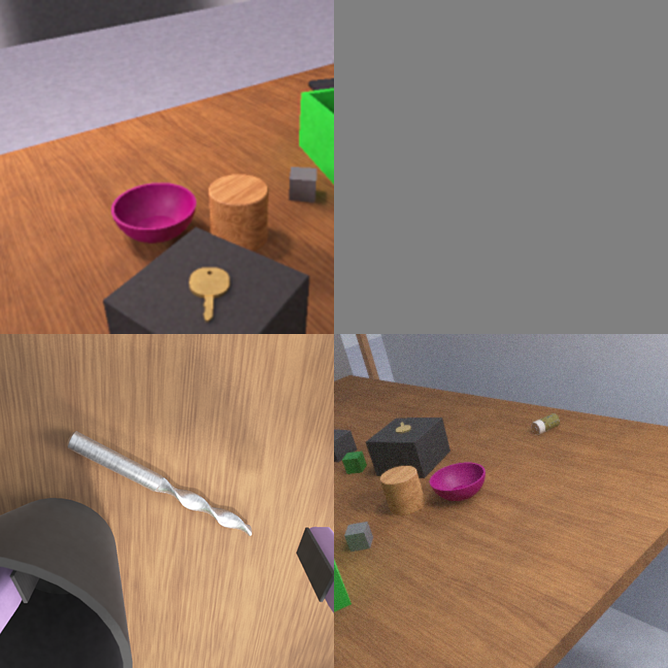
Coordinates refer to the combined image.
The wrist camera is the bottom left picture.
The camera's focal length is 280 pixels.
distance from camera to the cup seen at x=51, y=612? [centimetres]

16

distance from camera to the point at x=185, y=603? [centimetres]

18

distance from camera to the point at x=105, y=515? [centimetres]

16

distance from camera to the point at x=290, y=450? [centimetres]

15

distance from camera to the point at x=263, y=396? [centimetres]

14

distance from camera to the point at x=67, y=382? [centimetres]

13

